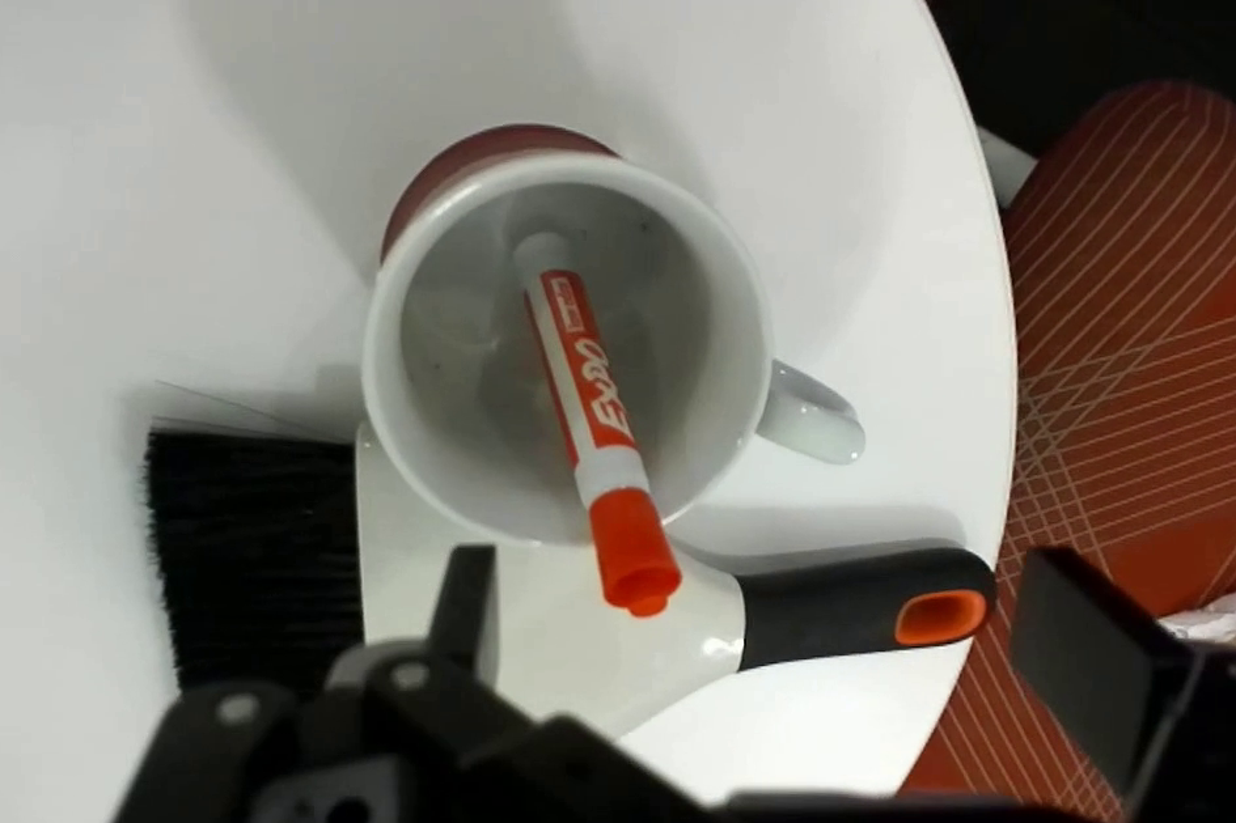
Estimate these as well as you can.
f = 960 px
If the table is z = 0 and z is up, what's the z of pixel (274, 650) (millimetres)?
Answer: 21
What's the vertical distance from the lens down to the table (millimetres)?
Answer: 293
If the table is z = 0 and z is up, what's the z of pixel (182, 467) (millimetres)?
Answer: 16
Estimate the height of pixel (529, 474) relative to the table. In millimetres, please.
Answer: 43
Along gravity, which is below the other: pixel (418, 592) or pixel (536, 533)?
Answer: pixel (418, 592)
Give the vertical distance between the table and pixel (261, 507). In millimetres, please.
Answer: 18
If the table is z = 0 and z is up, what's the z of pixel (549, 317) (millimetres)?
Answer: 36
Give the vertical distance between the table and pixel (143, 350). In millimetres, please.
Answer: 0
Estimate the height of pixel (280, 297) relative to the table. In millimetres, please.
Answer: 0
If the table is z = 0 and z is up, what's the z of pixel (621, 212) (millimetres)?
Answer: 20
